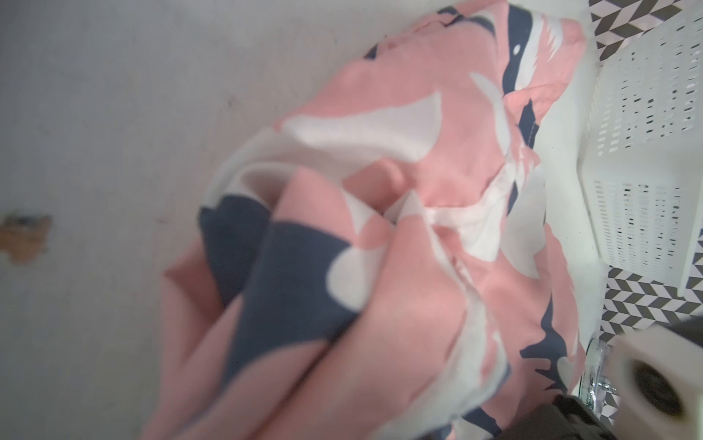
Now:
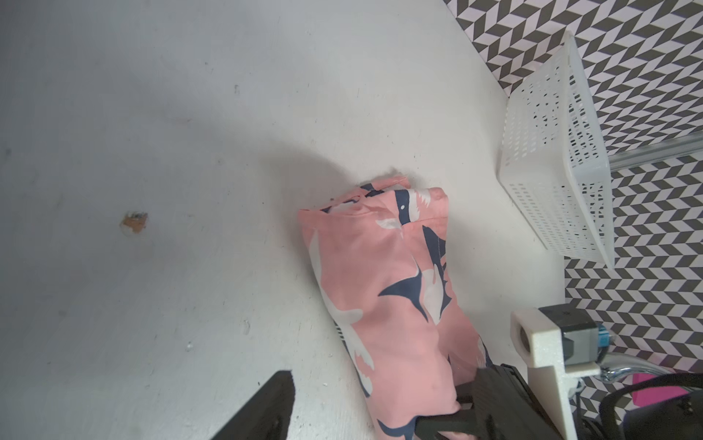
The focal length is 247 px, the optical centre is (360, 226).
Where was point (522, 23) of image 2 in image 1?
out of view
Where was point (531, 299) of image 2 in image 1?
[581, 316]
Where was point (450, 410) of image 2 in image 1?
out of view
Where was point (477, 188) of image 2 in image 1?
[560, 183]
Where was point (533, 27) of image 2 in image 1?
out of view
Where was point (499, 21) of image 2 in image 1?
out of view
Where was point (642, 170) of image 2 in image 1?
out of view
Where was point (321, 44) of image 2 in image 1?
out of view
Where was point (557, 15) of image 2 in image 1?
out of view
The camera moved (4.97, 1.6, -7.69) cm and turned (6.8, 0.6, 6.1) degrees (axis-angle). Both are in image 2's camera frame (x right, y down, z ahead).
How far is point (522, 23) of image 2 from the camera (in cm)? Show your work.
In image 1: out of view, so can't triangulate
Depth ≈ 38.7 cm
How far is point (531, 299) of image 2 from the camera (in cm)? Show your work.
In image 1: (581, 316)
Lens distortion: small
Corrected for the turn = (581, 316) rotated by (-6.8, -0.6, -6.1) degrees = (597, 324)
Parallax in x = 597 − 531 = 66 px
Pixels from centre = 597 − 360 = 237 px
Depth = (focal length × move right − pixels from centre × move ahead) ÷ parallax = (247 × 4.97 − 237 × (-7.69)) ÷ 66 = (1227.59 − (-1822.53)) ÷ 66 = 3050.12 ÷ 66 = 46.2 cm
